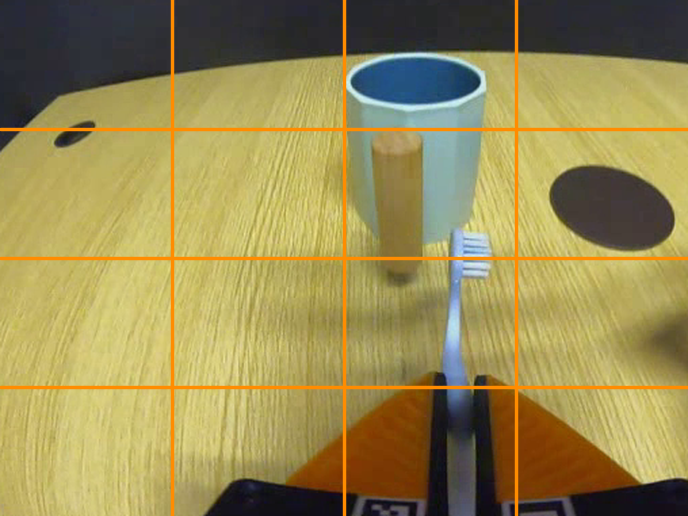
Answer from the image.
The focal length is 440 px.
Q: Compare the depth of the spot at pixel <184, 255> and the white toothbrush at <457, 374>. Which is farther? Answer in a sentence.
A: The spot at pixel <184, 255> sits farther back.
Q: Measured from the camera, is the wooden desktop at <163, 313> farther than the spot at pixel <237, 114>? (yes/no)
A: No
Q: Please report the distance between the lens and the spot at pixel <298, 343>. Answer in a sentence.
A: The spot at pixel <298, 343> sits about 264 mm away.
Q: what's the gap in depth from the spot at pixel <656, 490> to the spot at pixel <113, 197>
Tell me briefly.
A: Approximately 322 mm.
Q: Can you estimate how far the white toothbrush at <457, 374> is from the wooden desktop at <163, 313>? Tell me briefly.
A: Best guess: 224 mm.
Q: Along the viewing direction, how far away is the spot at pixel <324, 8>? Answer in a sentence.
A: It's 404 mm away.
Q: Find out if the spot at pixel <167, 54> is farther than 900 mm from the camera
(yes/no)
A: No
